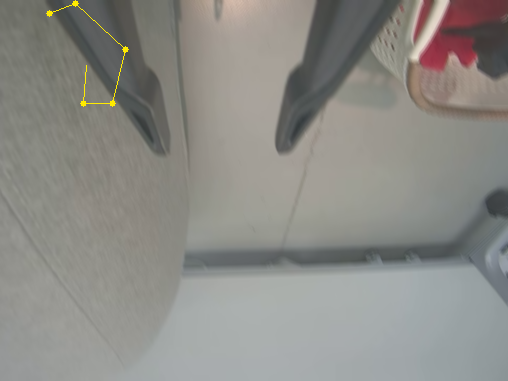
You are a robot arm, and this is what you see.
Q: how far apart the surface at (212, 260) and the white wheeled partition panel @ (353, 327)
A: Best guess: 14.3 in.
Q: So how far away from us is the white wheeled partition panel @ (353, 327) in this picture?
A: Around 22.6 in.
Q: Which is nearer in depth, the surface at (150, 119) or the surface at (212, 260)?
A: That would be the surface at (150, 119).
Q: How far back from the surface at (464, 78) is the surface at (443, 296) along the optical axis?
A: Looks like 11.4 in.
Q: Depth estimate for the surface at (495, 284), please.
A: The surface at (495, 284) sits about 26.3 in away.
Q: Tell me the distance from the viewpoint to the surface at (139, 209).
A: It's about 6.3 in away.
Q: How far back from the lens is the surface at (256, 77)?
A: Approximately 15.5 in.
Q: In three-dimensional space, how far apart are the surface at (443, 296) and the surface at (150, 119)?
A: Around 30.3 in.
